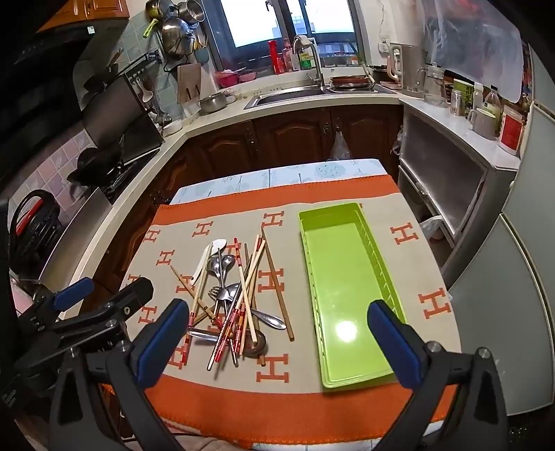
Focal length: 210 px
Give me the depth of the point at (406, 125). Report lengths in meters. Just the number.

0.773

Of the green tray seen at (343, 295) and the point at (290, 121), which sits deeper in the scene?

point at (290, 121)

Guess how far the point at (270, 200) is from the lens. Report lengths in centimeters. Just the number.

50.9

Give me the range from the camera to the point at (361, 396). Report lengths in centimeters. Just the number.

20.4

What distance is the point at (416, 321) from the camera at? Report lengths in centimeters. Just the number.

25.2

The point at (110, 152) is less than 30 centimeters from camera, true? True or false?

false

